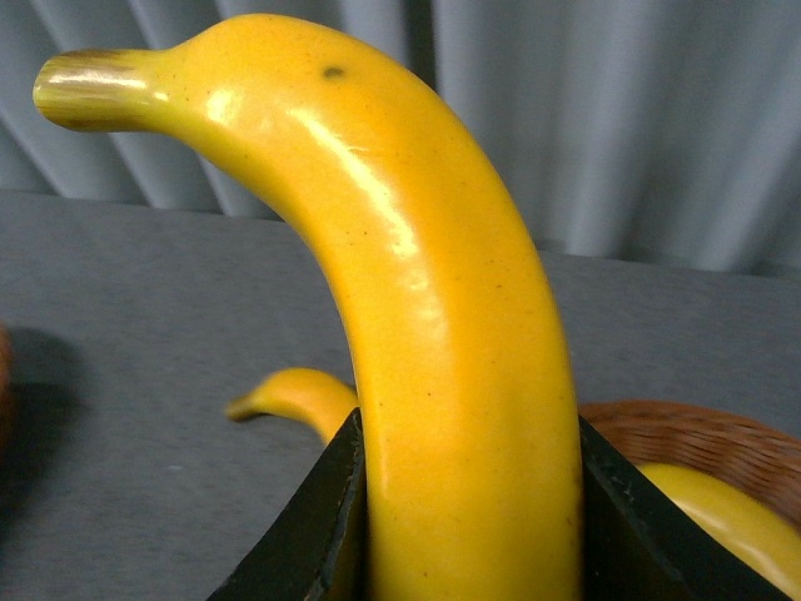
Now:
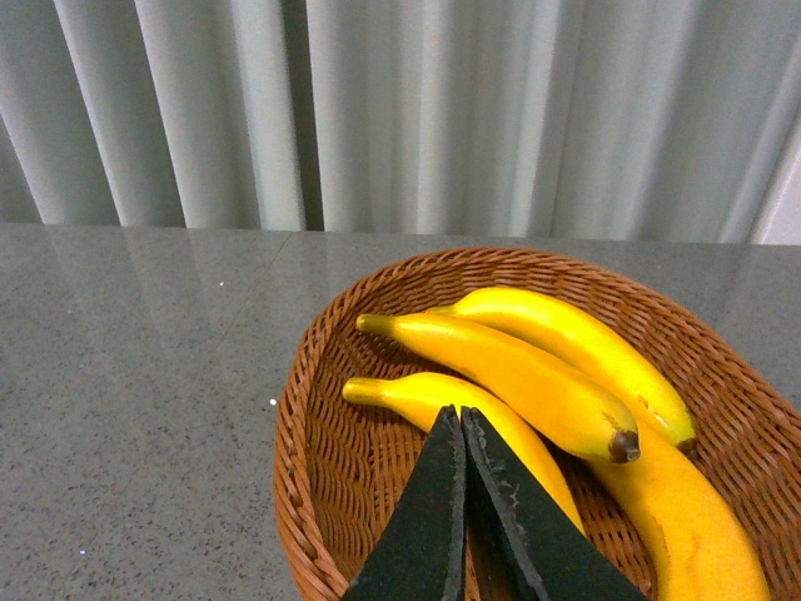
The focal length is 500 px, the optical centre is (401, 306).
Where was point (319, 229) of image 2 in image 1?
hidden
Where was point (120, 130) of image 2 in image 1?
hidden
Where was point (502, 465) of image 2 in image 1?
on the gripper
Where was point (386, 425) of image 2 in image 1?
out of view
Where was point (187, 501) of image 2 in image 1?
out of view
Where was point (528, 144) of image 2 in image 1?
[776, 140]
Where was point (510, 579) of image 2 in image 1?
on the gripper
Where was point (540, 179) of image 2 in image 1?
[781, 189]
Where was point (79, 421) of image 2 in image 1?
[165, 569]
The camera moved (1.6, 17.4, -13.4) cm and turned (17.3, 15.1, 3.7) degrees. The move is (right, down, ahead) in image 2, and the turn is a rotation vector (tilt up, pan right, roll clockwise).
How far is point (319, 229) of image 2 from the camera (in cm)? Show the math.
Same point in image 1: hidden, so can't triangulate
Depth by eye ~ 62.7 cm
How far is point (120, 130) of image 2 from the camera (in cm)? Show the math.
Same point in image 1: hidden, so can't triangulate
Depth by eye ~ 56.7 cm
